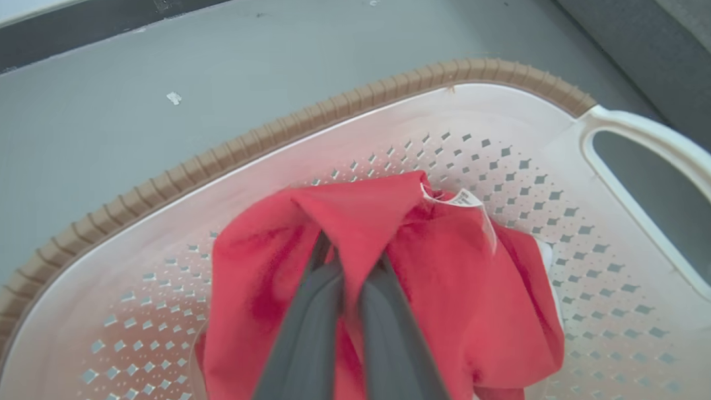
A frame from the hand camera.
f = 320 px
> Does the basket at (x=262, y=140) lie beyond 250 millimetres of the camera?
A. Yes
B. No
B
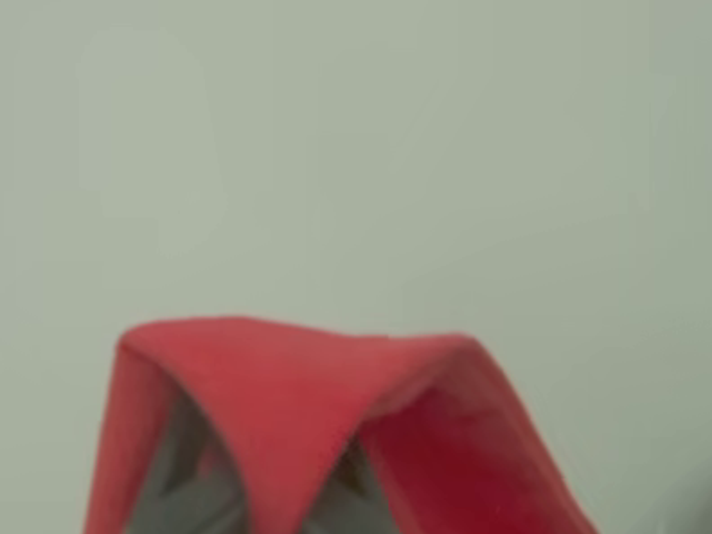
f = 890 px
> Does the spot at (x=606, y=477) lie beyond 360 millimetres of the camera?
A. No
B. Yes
B
